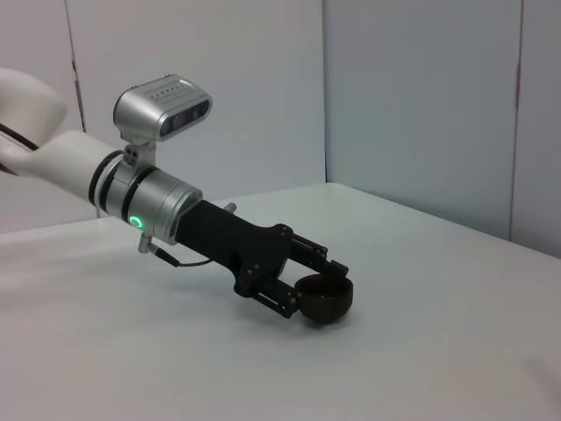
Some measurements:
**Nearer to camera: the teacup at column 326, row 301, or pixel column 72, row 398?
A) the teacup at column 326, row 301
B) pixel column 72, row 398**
B) pixel column 72, row 398

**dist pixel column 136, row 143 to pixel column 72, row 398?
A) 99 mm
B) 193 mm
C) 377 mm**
B) 193 mm

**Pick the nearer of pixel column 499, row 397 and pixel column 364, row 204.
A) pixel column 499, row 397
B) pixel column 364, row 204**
A) pixel column 499, row 397

